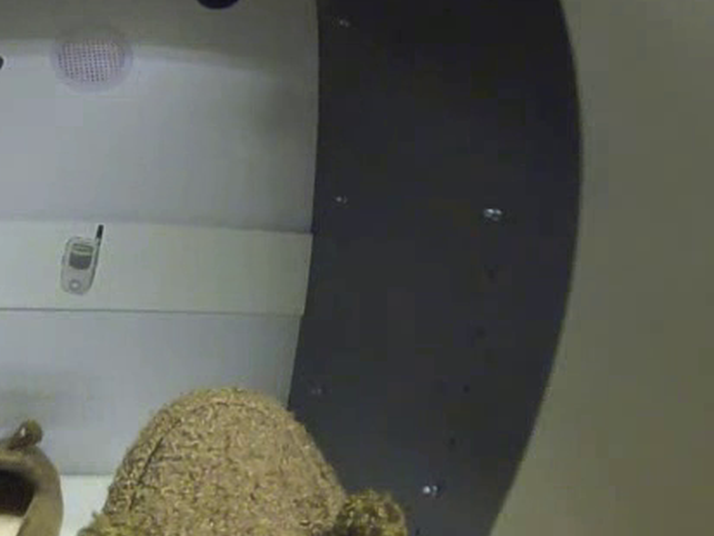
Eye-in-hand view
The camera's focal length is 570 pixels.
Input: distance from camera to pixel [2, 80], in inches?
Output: approx. 13.2 in
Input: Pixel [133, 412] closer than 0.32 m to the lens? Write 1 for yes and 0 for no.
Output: 0
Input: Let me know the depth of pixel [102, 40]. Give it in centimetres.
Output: approx. 36.8 cm
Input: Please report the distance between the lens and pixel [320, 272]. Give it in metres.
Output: approx. 0.434 m
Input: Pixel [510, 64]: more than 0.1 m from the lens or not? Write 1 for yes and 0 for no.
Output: 1
